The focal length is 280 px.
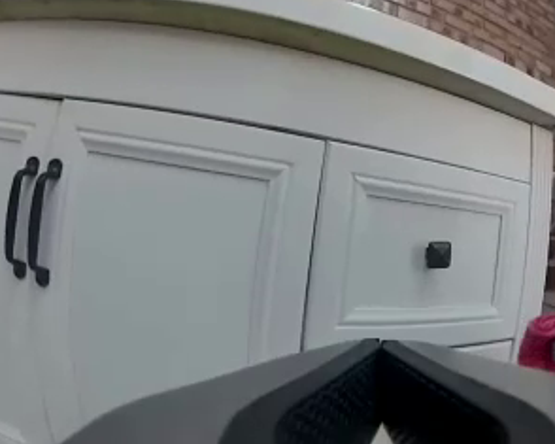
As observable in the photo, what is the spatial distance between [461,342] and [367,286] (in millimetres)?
153

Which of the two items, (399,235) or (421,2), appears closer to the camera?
(399,235)

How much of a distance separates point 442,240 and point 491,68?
0.223 metres

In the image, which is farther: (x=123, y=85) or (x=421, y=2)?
(x=421, y=2)

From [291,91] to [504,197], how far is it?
29.6cm

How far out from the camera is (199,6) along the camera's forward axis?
0.813 ft

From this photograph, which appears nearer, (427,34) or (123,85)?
(427,34)

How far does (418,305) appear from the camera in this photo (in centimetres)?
29.3

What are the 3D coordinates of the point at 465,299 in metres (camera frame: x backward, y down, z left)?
(-0.293, 0.102, -0.223)

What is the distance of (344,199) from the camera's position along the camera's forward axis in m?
0.286

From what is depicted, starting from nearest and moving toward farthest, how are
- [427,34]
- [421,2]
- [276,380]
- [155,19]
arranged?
[276,380] < [427,34] < [155,19] < [421,2]

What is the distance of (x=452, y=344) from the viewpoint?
0.953 feet

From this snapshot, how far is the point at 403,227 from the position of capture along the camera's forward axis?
0.289 metres

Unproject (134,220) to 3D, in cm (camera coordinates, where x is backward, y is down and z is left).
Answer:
(-29.0, -0.1, 14.3)

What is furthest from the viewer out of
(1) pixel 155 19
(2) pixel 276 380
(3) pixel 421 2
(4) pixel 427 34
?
(3) pixel 421 2

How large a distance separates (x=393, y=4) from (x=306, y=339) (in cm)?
101.9

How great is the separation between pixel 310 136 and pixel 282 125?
31 millimetres

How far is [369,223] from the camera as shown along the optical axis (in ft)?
0.946

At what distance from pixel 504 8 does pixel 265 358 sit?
145.4 centimetres

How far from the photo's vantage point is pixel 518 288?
0.944 ft

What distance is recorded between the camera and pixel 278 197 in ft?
0.942

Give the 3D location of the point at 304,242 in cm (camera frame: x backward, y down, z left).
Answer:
(-28.7, 2.1, -2.7)

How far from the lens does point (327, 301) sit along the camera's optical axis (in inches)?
11.39
